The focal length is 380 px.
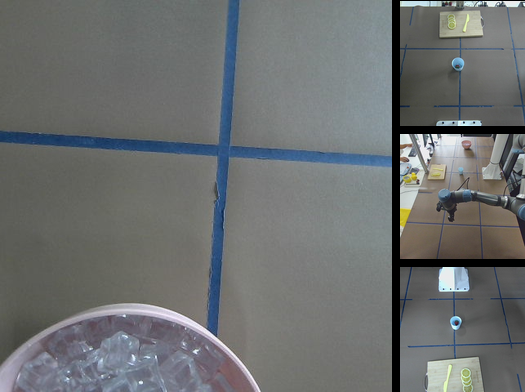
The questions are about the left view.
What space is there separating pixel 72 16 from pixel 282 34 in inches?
7.37

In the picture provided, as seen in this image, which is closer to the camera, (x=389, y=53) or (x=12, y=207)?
(x=12, y=207)

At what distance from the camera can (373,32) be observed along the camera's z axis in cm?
35.3

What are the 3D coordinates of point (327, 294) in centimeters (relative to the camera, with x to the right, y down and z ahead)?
(12.2, 9.1, 35.8)

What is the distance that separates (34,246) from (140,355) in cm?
13.6

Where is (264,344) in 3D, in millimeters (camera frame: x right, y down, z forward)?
(64, 138, 353)

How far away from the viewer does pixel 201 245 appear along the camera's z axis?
13.54 inches

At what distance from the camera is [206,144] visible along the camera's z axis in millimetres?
341

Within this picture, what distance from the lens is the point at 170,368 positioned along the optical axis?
0.28m

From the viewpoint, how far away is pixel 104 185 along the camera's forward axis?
0.33 m

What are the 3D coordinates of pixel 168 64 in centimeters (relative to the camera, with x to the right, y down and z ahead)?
(-2.4, -11.8, 33.5)

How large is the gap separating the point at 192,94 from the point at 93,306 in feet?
0.69

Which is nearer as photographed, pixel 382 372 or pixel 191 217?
pixel 191 217

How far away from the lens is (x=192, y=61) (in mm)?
337

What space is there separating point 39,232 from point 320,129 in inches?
10.66

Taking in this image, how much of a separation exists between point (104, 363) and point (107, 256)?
0.10 metres

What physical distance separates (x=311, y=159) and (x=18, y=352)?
280 millimetres

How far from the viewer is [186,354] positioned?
281 mm

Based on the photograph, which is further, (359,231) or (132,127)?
(359,231)

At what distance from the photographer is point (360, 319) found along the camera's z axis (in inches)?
14.23

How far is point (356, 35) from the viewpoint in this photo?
35.2 centimetres
